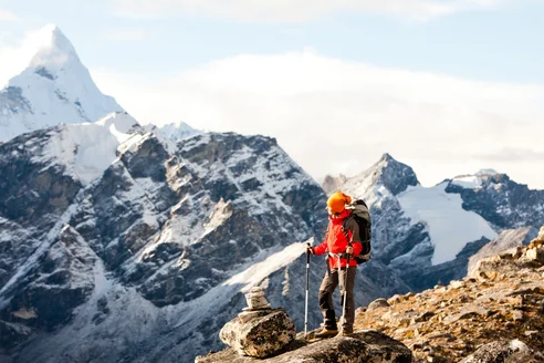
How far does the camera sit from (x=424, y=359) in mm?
24327

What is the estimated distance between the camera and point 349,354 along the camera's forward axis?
858 inches

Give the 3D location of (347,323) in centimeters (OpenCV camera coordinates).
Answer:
(212, 398, 2477)

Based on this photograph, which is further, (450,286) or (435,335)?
(450,286)

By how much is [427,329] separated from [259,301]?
5.96m

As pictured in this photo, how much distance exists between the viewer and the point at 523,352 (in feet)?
61.2

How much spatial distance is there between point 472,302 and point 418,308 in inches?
109

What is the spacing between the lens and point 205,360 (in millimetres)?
24929

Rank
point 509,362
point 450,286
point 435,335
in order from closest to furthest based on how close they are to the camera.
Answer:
point 509,362, point 435,335, point 450,286

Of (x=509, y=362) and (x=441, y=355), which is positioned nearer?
(x=509, y=362)

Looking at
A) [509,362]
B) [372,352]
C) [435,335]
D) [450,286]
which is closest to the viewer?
[509,362]

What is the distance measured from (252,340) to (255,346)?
20 cm

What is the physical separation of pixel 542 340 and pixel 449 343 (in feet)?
9.68

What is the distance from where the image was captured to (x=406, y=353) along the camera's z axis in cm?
2265

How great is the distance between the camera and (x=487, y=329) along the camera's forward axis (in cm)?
2670

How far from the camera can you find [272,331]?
23817 mm

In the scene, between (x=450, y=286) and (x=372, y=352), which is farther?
(x=450, y=286)

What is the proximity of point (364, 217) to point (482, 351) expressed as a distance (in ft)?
24.8

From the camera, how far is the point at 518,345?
1871 centimetres

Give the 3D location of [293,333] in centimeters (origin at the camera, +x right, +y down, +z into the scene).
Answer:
(59, 418, 2432)

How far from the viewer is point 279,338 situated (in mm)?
23803

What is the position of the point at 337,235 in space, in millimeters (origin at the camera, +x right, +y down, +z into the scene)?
(1896, 1546, 25464)

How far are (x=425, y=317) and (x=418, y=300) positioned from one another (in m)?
5.15
